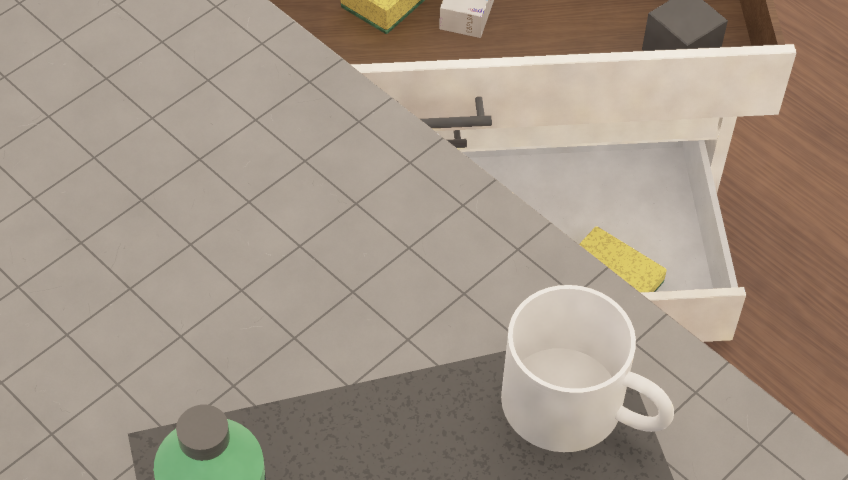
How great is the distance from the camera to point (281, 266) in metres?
1.22

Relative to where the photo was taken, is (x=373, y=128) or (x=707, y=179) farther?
(x=707, y=179)

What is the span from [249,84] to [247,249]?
0.16 metres

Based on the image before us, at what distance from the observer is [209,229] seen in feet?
4.08

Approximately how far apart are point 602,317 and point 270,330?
0.23 m

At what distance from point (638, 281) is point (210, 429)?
1.17 meters

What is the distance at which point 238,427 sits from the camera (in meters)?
1.02

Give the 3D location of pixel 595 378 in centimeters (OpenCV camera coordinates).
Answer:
(11.9, 9.6, 116.8)

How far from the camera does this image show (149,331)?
1189mm

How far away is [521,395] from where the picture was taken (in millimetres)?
1106

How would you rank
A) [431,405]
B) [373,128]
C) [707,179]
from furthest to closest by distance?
1. [707,179]
2. [373,128]
3. [431,405]

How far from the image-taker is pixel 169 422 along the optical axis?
1146 mm

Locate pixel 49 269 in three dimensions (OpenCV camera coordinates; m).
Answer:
(-0.270, 0.021, 1.219)

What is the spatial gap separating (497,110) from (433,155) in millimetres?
485

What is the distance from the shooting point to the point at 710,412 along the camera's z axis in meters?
1.16

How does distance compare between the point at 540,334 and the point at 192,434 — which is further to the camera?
the point at 540,334

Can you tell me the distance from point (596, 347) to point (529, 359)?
0.156 ft

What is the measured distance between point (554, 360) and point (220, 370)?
0.761ft

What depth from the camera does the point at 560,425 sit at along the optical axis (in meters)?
1.11

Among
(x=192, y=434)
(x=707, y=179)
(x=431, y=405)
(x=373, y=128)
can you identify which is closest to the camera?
(x=192, y=434)

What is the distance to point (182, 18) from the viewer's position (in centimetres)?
136.7

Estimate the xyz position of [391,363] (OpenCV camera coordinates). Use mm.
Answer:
(-23, 86, 1177)
